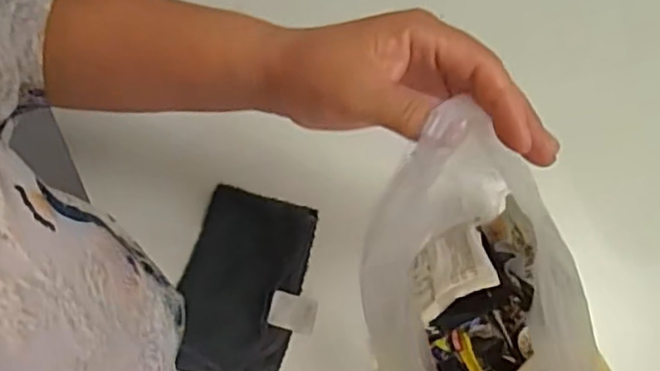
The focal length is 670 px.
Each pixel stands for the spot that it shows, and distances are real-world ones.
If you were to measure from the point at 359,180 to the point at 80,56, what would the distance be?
0.958 ft

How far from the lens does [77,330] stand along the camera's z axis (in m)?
0.292

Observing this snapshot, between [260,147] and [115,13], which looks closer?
[115,13]

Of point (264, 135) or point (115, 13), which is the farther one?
point (264, 135)

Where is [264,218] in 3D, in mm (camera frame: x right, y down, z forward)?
(-58, 30, 597)

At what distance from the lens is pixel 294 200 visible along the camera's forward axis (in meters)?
0.610

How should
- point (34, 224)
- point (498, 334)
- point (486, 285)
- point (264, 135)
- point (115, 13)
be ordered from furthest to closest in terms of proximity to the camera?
point (264, 135) → point (498, 334) → point (486, 285) → point (115, 13) → point (34, 224)

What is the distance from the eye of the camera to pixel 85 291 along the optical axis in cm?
31.0

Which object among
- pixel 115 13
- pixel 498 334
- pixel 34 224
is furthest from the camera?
pixel 498 334

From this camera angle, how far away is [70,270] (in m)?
0.300

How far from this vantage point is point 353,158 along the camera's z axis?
23.26 inches

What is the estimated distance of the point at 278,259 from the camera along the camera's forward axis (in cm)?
58.1

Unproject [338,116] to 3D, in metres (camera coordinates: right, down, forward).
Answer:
(0.004, -0.032, 0.306)

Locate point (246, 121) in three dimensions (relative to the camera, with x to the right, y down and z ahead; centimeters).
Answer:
(-7.3, -5.6, 59.3)

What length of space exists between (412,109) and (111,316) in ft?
0.581

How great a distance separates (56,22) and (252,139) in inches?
10.10

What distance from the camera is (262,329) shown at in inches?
22.33

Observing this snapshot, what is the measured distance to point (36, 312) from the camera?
0.269m

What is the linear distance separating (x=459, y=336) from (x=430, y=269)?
0.190 ft

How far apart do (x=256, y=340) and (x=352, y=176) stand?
16.5 cm

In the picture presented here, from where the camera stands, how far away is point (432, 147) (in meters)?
0.286

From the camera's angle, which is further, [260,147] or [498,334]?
[260,147]

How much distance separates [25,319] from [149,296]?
12.2cm
